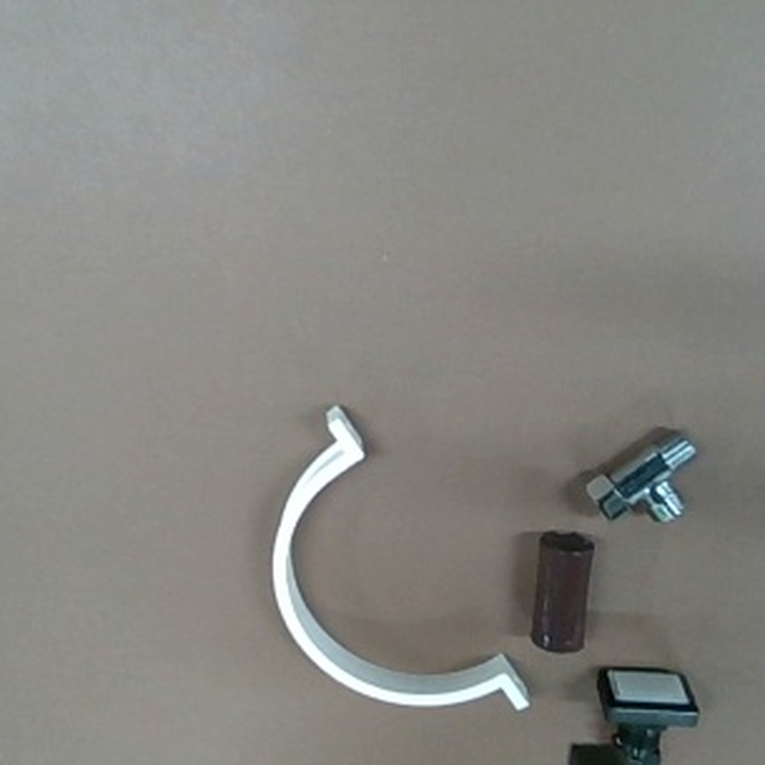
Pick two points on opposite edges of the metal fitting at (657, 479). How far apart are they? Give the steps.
True size ~ 5.9 cm
Endpoints: (607, 519), (696, 449)
Size in the image = sqrt((696 - 607)**2 + (519 - 449)**2) = 113 px
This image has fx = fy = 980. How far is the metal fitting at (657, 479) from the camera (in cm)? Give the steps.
Distance = focal length * true size / size in the image = 980 * 5.9 / 113 = 51.2 cm
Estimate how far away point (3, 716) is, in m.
0.593
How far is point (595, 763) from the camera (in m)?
0.150
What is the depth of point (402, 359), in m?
0.521
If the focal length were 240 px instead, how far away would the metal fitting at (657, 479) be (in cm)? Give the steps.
Distance = focal length * true size / size in the image = 240 * 5.9 / 113 = 12.5 cm
